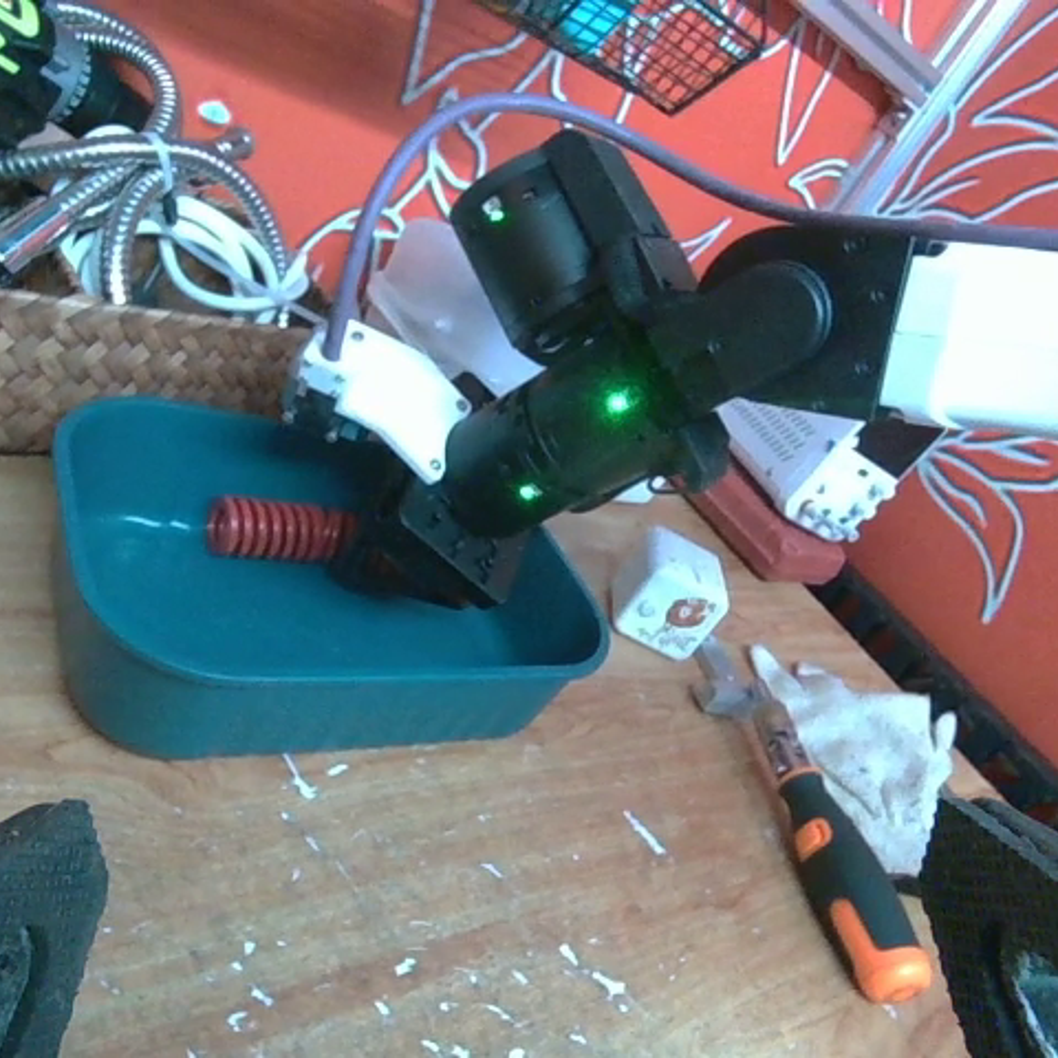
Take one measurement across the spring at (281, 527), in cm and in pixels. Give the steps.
True size ≈ 2.7 cm
Endpoints: (279, 557), (283, 502)
Size in the image = √((283 - 279)² + (557 - 502)²) = 55 px
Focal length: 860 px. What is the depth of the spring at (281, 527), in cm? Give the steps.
Distance from the camera = focal length · true size / size in the image = 860 · 2.7 / 55 = 42.2 cm
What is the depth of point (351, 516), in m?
0.449
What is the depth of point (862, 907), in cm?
41.0
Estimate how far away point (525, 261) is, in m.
0.322
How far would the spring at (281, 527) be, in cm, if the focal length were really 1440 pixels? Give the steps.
Distance from the camera = focal length · true size / size in the image = 1440 · 2.7 / 55 = 70.7 cm
